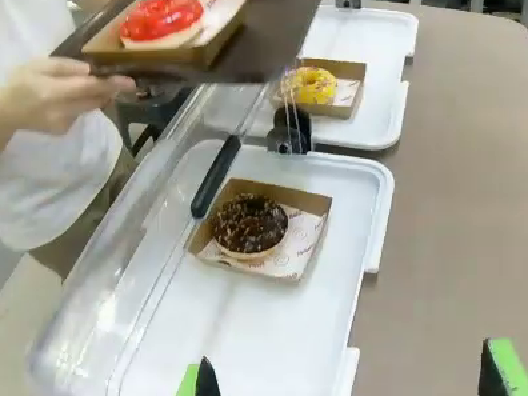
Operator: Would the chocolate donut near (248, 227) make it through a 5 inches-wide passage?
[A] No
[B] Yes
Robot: B
